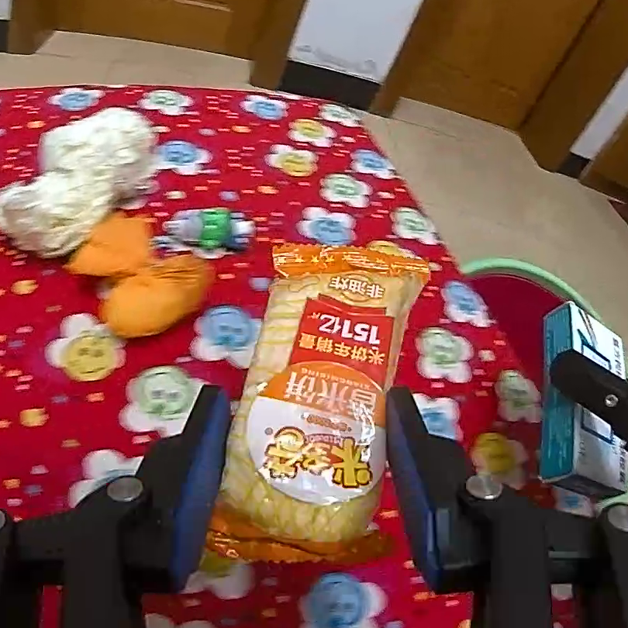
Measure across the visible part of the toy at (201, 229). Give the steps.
Actual size ≈ 5.3 cm
Edges: (164, 229), (254, 229)
Size in pixels = 254 - 164 = 90 px
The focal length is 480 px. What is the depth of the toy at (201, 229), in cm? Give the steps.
Distance = focal length · actual size / size in pixels = 480 · 5.3 / 90 = 28.3 cm
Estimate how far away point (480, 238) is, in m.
1.40
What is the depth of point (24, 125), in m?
0.29
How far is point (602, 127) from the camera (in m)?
1.80
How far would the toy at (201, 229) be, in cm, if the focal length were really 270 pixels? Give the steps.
Distance = focal length · actual size / size in pixels = 270 · 5.3 / 90 = 15.9 cm
